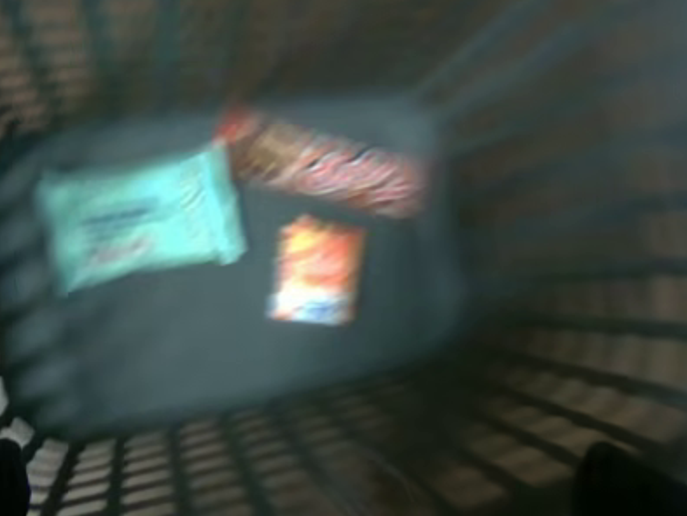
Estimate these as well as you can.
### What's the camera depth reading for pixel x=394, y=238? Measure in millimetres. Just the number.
491

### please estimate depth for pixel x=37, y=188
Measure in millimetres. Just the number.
397

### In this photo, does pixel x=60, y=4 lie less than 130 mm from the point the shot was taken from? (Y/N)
N.

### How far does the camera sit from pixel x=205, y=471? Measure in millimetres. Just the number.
327

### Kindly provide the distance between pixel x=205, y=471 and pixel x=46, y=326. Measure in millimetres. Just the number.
168

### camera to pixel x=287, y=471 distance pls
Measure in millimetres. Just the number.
315

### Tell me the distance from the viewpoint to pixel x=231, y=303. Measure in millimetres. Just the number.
439

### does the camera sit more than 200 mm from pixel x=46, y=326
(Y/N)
Y.

